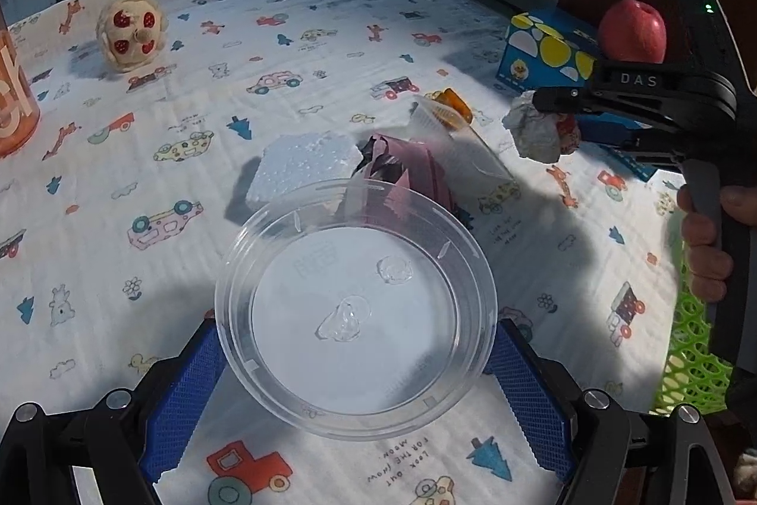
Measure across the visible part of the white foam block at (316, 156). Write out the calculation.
Physical size ≈ 6.8 cm
Opposite edges: (253, 179), (354, 143)
Apparent size = √((354 - 253)² + (179 - 143)²) = 107 px
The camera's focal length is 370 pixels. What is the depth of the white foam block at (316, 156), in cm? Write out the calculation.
Depth = focal length · physical size / apparent size = 370 · 6.8 / 107 = 23.5 cm
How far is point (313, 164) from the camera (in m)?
0.22
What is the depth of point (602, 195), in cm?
28.7
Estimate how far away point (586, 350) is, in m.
0.20
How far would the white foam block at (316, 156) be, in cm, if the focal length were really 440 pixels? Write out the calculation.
Depth = focal length · physical size / apparent size = 440 · 6.8 / 107 = 28.0 cm
